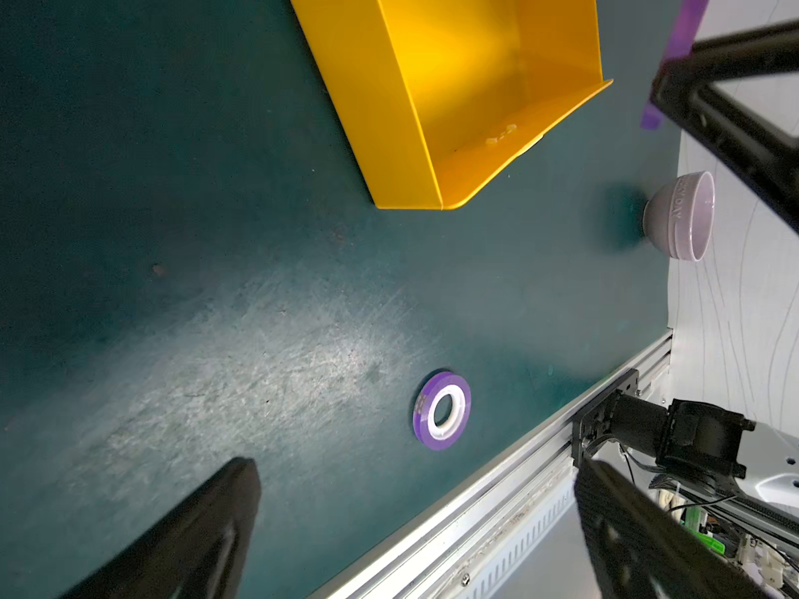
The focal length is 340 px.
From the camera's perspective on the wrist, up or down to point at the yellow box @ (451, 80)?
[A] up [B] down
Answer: [A]
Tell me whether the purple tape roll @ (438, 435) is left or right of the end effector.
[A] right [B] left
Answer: [A]
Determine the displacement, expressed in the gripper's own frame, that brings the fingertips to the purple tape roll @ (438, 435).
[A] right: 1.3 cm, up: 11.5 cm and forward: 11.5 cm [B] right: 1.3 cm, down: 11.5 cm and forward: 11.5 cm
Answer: [B]
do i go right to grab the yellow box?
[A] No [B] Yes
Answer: [B]
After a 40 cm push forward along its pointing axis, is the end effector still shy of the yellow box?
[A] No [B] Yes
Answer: [A]
